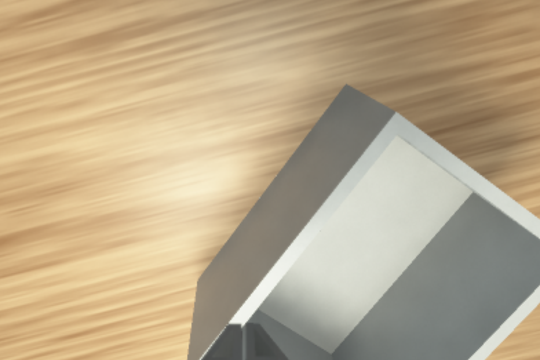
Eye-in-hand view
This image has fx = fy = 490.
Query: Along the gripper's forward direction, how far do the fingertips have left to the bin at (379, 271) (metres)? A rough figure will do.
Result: 0.13
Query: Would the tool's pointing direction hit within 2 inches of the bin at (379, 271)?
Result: No.
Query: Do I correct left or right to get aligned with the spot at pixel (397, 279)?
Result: right
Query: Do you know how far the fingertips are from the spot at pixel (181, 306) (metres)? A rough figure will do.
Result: 0.15
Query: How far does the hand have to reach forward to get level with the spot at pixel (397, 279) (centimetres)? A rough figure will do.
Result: 13
